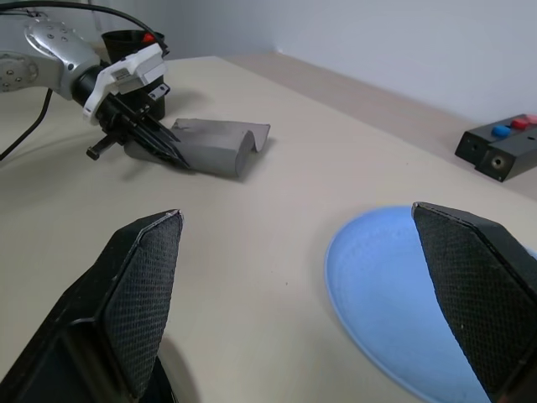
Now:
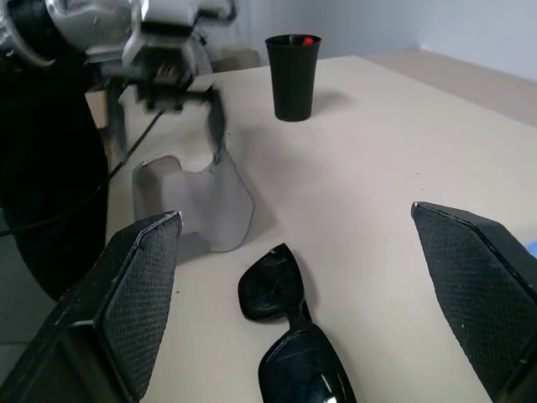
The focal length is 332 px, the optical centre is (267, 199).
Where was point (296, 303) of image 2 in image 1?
hidden
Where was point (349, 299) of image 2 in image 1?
[190, 303]
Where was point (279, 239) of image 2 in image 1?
hidden
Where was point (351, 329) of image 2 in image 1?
[191, 334]
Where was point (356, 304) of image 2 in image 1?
[196, 307]
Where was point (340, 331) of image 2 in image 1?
[178, 339]
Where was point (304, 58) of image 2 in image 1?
hidden
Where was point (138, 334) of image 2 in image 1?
on the gripper
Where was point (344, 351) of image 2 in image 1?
[181, 360]
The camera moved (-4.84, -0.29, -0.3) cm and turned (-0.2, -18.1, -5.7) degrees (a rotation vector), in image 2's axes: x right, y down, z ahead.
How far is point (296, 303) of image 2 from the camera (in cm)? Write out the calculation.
In image 1: hidden, so can't triangulate
Depth by eye ~ 22.5 cm
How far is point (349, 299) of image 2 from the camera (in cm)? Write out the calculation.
In image 1: (190, 303)
Lens distortion: small
Corrected for the turn = (190, 303) rotated by (0.2, 18.1, 5.7) degrees = (287, 296)
Parallax in x = 287 - 349 = -62 px
Pixels from centre = 287 - 267 = 20 px
Depth = (focal length * move right - pixels from centre * move ahead) / parallax = (332 * (-4.84) - 20 * (-0.3)) / (-62) = (-1606.88 - (-6)) / (-62) = -1600.88 / (-62) = 25.8 cm
